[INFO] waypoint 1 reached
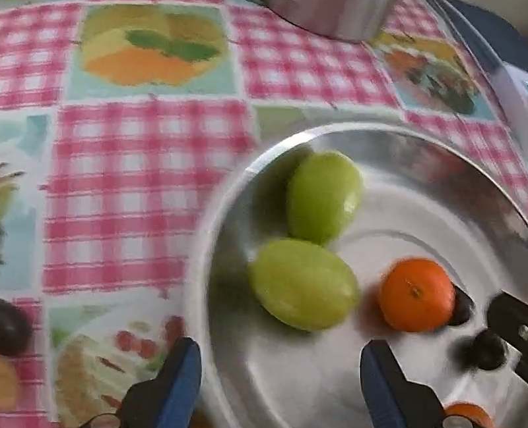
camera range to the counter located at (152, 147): 229 mm
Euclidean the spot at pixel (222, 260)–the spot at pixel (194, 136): 91 mm
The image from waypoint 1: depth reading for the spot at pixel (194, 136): 239 mm
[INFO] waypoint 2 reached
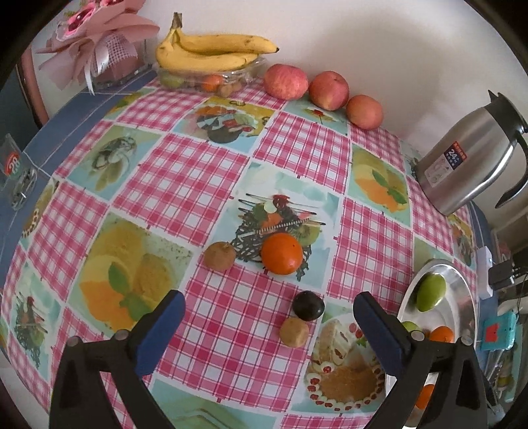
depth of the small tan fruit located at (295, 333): 145 mm
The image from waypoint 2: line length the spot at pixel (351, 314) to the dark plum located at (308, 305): 61 mm
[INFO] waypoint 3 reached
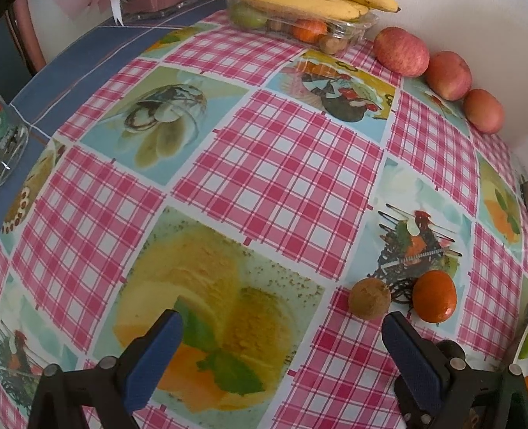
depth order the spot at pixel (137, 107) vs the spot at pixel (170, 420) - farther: The spot at pixel (137, 107)
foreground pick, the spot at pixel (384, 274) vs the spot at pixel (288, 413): The spot at pixel (288, 413)
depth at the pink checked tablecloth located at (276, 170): 165 mm
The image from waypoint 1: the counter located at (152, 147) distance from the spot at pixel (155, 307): 95 mm
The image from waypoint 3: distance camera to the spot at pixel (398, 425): 100 mm
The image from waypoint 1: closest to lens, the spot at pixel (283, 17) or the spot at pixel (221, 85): The spot at pixel (221, 85)
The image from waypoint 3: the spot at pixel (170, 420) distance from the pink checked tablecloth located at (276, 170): 180 mm
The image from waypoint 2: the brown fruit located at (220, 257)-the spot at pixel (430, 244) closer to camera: The brown fruit located at (220, 257)
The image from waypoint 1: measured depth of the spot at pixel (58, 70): 241 mm
